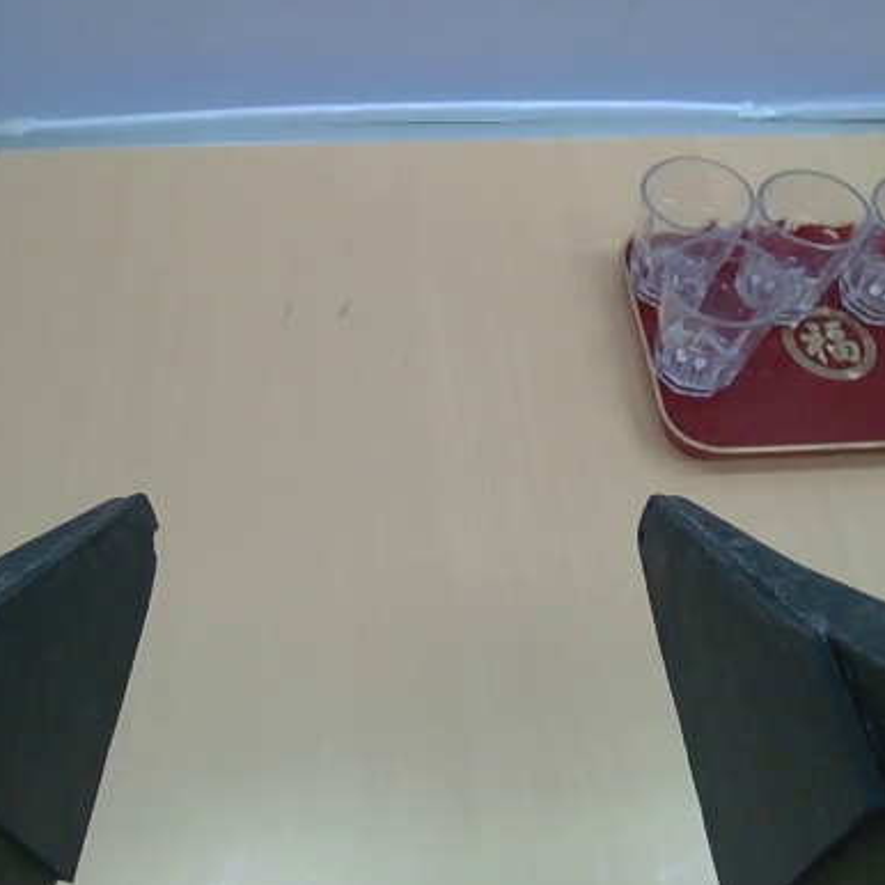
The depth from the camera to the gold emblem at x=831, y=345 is 0.53 m.
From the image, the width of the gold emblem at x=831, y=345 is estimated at 0.05 m.
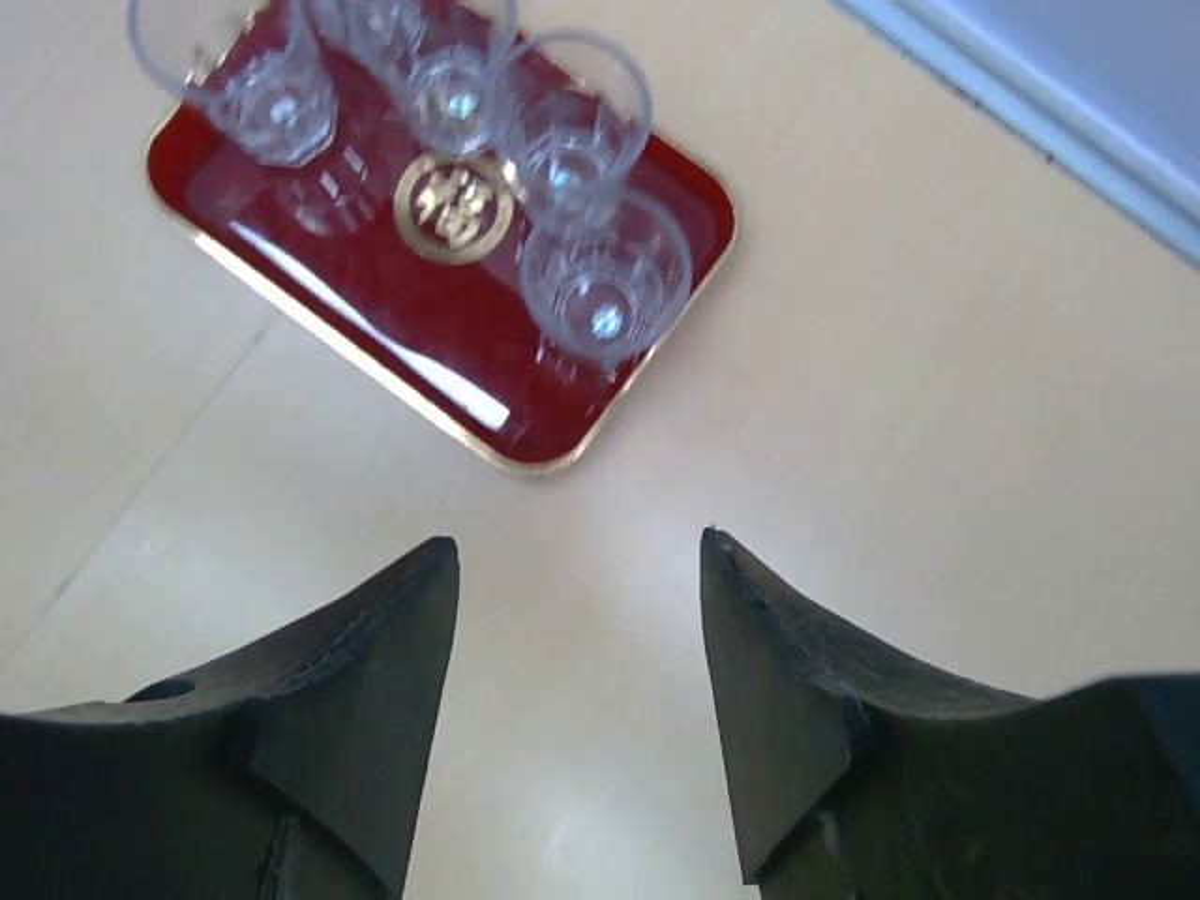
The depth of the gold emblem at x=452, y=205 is 0.34 m.
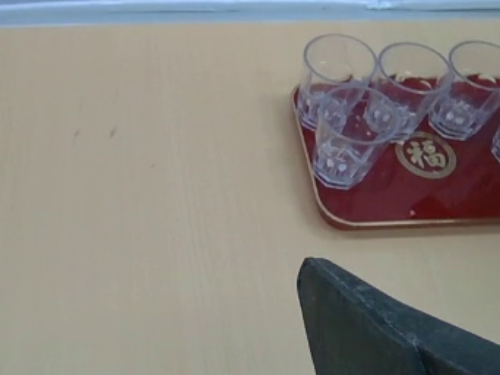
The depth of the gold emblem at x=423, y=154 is 0.52 m.
